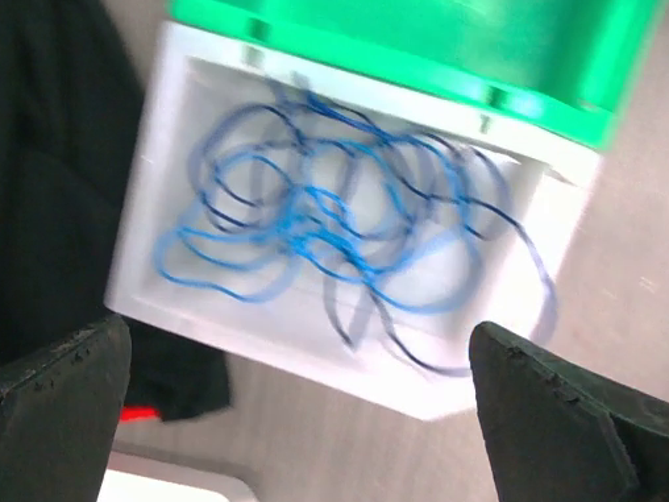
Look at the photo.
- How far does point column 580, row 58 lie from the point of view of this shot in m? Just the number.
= 0.240
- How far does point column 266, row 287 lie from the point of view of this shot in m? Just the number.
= 0.290
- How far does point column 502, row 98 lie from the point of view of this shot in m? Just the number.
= 0.202
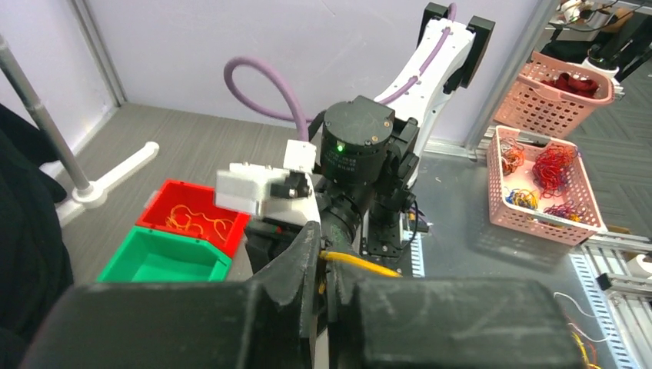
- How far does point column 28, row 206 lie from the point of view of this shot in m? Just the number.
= 0.521
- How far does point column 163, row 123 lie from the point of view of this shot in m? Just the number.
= 0.901
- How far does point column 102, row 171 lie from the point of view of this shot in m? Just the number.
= 0.773
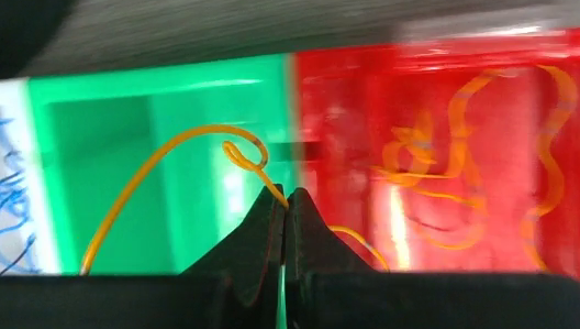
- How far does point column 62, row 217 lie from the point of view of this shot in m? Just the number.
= 0.213
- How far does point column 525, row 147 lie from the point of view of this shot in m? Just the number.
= 0.216
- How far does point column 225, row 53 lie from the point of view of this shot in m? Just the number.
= 0.254
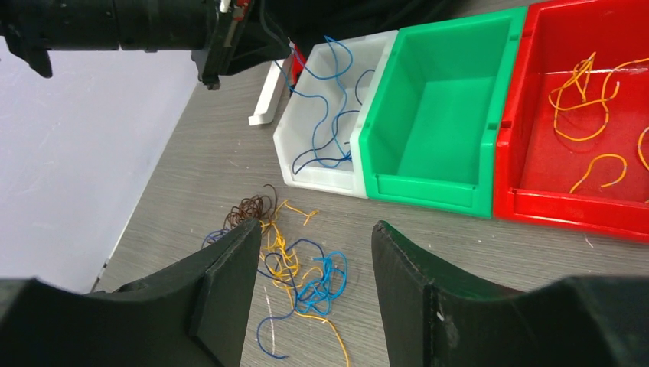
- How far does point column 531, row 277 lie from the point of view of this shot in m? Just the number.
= 0.264
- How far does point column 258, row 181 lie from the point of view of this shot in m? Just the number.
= 0.500
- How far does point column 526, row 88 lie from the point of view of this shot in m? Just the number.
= 0.267
